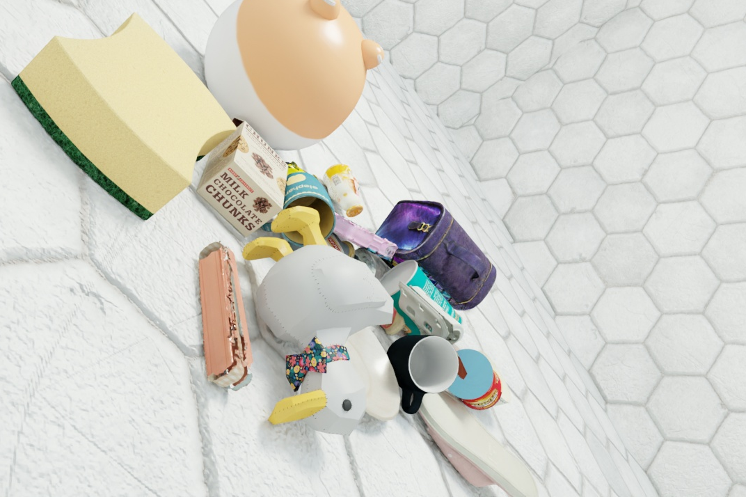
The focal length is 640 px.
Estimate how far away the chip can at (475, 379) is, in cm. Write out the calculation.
Edges: (475, 350), (475, 409)
Actual span across the line of sight: about 10.5 cm
Span in pixels = 409 - 350 = 59 px
Distance = focal length * actual span / span in pixels = 640 * 10.5 / 59 = 113.9 cm
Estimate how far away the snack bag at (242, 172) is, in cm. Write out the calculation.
Edges: (212, 149), (277, 214)
Actual span across the line of sight: about 13.5 cm
Span in pixels = sqrt((277 - 212)^2 + (214 - 149)^2) = 92 px
Distance = focal length * actual span / span in pixels = 640 * 13.5 / 92 = 93.9 cm
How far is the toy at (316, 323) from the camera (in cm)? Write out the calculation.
Edges: (306, 206), (344, 435)
Actual span across the line of sight: about 28.1 cm
Span in pixels = sqrt((344 - 306)^2 + (435 - 206)^2) = 232 px
Distance = focal length * actual span / span in pixels = 640 * 28.1 / 232 = 77.5 cm
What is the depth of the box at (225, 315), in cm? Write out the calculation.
Edges: (216, 242), (233, 390)
Actual span across the line of sight: about 16.1 cm
Span in pixels = sqrt((233 - 216)^2 + (390 - 242)^2) = 149 px
Distance = focal length * actual span / span in pixels = 640 * 16.1 / 149 = 69.2 cm
